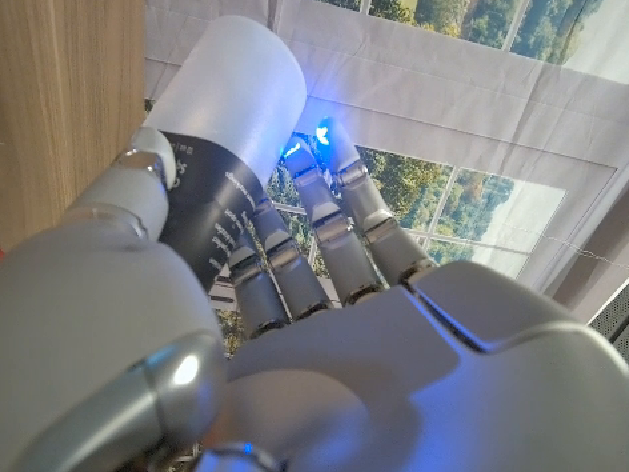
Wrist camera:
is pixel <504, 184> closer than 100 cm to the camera yes
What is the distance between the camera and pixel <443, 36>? 40.2 cm
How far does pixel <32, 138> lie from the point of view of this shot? 24.4 cm
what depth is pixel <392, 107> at 43.6 cm
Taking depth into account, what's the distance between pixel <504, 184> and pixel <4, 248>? 61.9 cm
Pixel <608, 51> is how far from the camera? 41.4 cm
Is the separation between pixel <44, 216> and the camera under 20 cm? no
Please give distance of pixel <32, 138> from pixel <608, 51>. 66.9 cm
